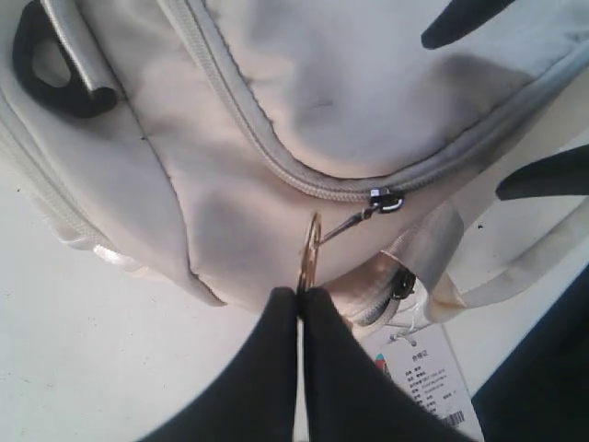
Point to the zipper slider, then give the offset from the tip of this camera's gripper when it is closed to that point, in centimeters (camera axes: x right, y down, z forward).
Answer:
(386,199), offset (3.2, -3.2, 4.4)

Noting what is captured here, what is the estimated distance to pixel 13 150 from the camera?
157 millimetres

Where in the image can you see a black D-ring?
[51,69]

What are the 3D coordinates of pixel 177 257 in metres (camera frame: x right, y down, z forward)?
(-0.040, 0.019, 0.155)

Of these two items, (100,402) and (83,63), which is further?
(100,402)

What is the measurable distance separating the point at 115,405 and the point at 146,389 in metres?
0.024

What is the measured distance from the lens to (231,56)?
160mm

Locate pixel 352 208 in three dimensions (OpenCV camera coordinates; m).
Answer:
(0.022, 0.003, 0.167)

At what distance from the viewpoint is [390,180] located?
161mm

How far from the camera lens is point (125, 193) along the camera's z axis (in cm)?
15.7

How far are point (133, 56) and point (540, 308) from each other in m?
0.316

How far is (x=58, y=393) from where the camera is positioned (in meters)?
0.321

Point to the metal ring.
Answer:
(312, 251)

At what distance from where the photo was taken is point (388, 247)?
0.182 meters

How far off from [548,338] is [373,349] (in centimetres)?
12.7

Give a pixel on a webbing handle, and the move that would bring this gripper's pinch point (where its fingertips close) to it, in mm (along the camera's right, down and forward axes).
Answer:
(515,267), offset (160, 17, 211)

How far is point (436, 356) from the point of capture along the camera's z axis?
0.314 meters

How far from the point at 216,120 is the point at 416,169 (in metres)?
0.074

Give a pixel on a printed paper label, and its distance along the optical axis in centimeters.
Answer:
[425, 379], 31.1 centimeters

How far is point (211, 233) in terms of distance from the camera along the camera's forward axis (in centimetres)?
15.7

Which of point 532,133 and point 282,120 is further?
point 532,133

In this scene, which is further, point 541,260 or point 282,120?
point 541,260
